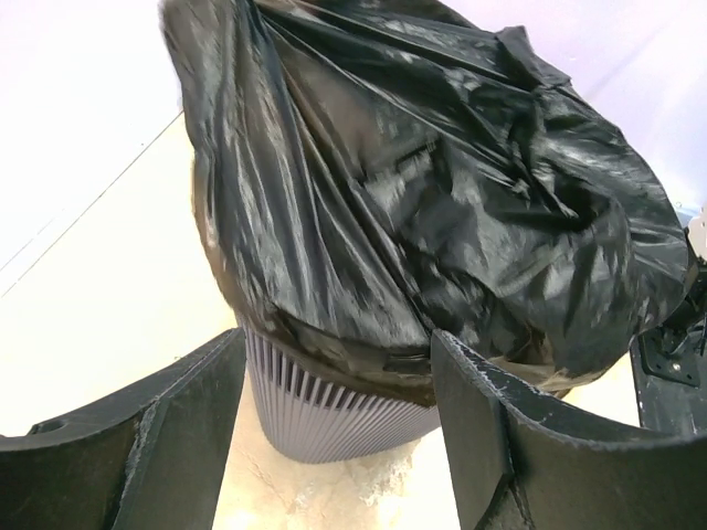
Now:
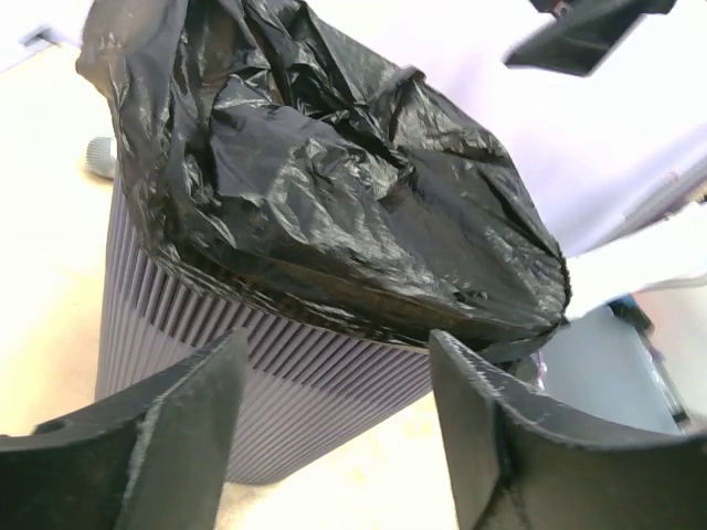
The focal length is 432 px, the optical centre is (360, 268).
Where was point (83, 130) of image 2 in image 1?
hidden
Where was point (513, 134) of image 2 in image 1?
[689, 56]
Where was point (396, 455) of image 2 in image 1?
hidden
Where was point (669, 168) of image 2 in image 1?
out of view
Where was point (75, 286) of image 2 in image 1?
hidden
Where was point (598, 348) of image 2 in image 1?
out of view
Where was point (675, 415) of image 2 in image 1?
out of view
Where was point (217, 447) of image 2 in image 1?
on the gripper
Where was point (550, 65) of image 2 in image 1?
out of view
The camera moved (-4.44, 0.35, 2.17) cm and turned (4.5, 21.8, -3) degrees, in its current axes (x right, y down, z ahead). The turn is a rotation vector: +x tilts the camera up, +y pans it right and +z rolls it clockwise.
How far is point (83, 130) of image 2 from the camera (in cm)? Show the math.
Match in image 1: hidden, so can't triangulate
Depth: about 53.9 cm
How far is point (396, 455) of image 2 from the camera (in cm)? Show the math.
Match in image 1: hidden, so can't triangulate
Depth: about 47.3 cm
